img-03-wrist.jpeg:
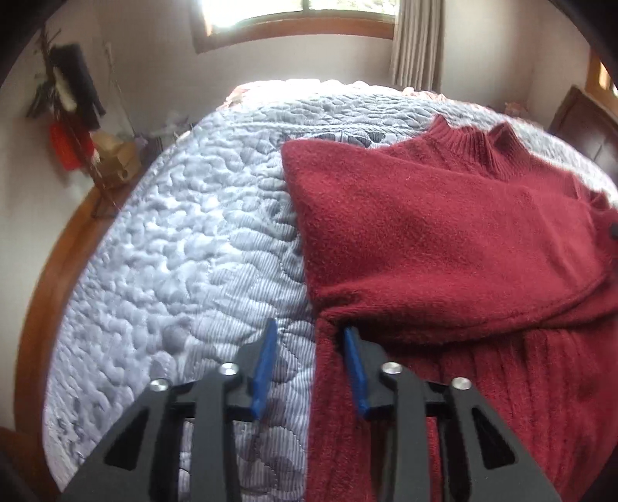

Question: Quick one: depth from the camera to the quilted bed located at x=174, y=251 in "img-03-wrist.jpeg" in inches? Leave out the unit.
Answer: 6.7

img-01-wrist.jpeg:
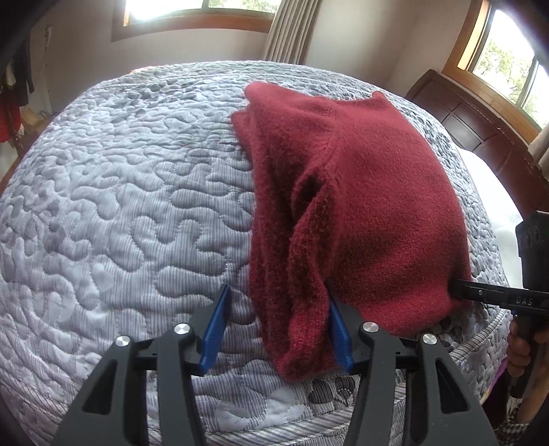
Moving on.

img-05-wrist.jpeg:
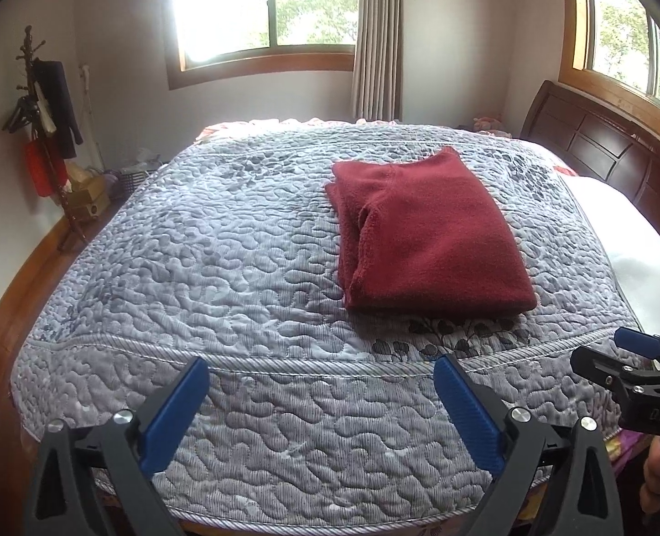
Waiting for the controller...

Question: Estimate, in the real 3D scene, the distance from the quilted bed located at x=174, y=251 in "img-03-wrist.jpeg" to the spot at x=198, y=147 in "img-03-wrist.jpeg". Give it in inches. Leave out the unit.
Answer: 5.9

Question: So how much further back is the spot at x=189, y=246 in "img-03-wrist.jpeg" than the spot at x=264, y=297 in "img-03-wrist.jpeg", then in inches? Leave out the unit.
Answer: 1.2

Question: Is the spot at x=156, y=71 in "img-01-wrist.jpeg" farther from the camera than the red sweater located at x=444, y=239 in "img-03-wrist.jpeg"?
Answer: Yes

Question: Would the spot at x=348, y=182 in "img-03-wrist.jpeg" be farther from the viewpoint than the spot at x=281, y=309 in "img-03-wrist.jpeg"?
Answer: Yes

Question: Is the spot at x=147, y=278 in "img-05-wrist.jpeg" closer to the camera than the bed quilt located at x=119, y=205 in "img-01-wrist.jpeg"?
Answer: No

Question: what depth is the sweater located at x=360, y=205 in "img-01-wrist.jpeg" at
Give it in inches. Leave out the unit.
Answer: 4.6

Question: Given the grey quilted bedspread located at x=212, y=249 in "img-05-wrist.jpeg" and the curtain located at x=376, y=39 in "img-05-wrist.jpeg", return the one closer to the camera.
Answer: grey quilted bedspread

